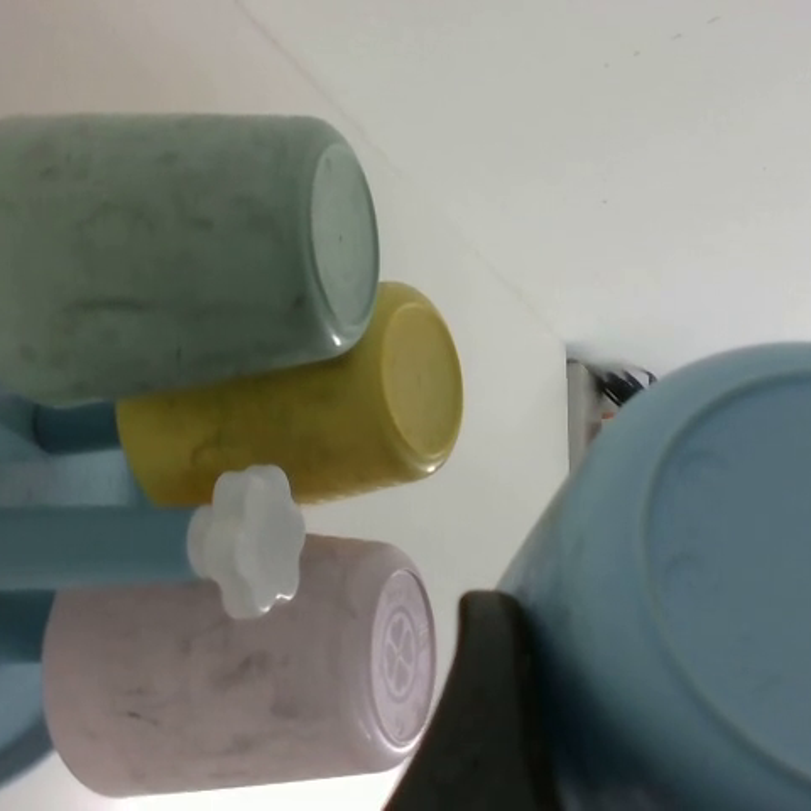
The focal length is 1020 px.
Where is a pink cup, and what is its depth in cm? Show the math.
Pixel: (237, 674)
Edge pixels: (44, 687), (434, 644)
Span in the image = sqrt((434 - 44)**2 + (687 - 644)**2) = 392 px
True span ~ 10.5 cm
Depth = focal length * true span / span in the image = 1020 * 10.5 / 392 = 27.3 cm
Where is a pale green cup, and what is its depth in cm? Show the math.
Pixel: (152, 254)
Edge pixels: (160, 115), (170, 389)
Span in the image = sqrt((170 - 160)**2 + (389 - 115)**2) = 274 px
True span ~ 6.6 cm
Depth = focal length * true span / span in the image = 1020 * 6.6 / 274 = 24.6 cm
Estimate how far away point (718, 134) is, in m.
0.611
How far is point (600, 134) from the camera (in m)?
0.620
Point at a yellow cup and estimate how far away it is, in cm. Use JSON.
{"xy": [293, 416], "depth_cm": 27.6}
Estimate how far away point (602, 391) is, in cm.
112.6
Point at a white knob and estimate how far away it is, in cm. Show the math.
Pixel: (247, 543)
Edge pixels: (221, 477), (273, 603)
Span in the image = sqrt((273 - 221)**2 + (603 - 477)**2) = 136 px
True span ~ 3.0 cm
Depth = focal length * true span / span in the image = 1020 * 3.0 / 136 = 22.5 cm
